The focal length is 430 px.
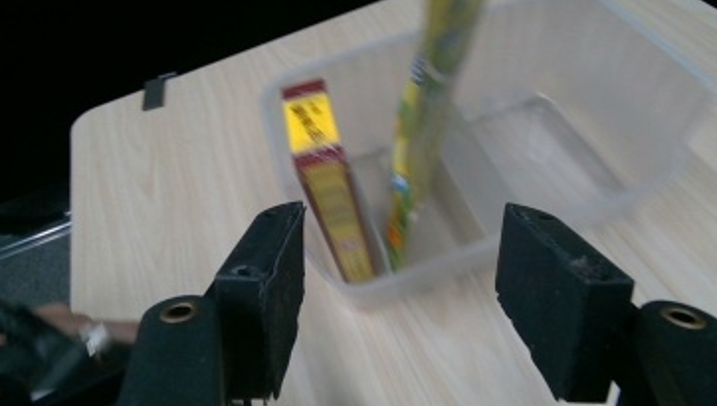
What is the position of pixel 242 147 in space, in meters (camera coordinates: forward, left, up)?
(0.381, 0.102, 0.049)

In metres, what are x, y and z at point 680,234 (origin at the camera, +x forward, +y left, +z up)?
(0.277, -0.209, -0.021)

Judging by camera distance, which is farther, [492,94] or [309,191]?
[492,94]

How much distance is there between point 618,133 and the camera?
0.988ft

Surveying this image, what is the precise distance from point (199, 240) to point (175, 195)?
0.056 metres

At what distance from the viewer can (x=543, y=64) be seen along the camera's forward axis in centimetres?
33.2

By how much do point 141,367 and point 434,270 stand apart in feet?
0.657

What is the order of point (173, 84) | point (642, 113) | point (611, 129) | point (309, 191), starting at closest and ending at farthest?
point (309, 191) < point (642, 113) < point (611, 129) < point (173, 84)

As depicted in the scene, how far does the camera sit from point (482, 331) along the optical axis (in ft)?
0.857

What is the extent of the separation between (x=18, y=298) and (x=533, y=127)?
4.391 ft

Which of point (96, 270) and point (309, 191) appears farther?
point (96, 270)

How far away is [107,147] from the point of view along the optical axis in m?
0.406

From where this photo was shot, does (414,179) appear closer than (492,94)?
Yes

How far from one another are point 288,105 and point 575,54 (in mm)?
225

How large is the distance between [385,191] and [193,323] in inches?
10.82

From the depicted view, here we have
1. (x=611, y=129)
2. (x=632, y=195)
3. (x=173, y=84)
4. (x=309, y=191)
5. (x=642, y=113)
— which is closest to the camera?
(x=309, y=191)

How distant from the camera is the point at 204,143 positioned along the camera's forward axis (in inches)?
15.37

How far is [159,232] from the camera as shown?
34.1 centimetres

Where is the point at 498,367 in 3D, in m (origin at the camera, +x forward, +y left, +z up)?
(0.248, -0.081, -0.095)

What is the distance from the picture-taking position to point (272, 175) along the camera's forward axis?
1.172 feet

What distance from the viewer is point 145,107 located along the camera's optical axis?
0.429 m

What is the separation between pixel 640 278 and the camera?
0.871 ft

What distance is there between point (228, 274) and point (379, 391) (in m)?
0.209
